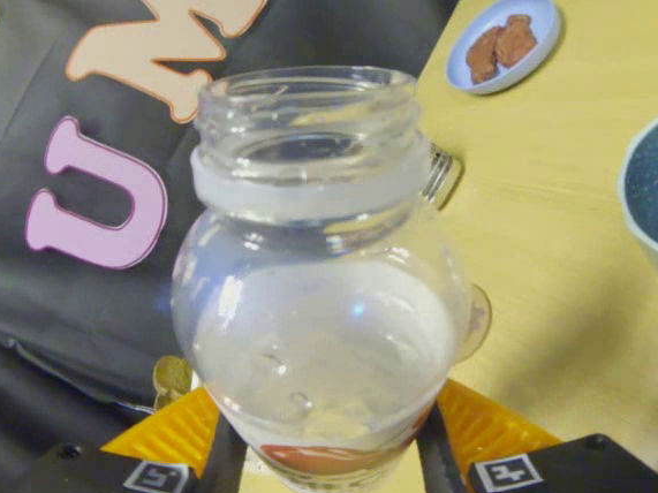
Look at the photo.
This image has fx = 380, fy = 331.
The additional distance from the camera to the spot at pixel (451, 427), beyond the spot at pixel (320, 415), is 0.022 metres.
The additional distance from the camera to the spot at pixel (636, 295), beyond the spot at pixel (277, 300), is 0.113 metres.
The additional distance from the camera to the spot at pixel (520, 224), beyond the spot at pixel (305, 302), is 0.240 metres.
